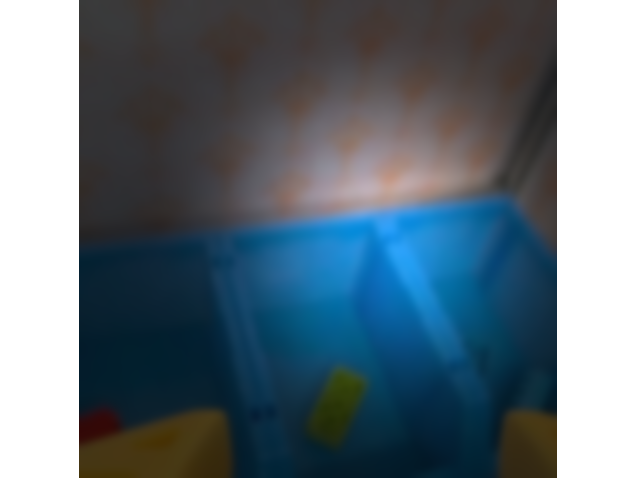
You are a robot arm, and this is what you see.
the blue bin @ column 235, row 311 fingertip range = 36 centimeters
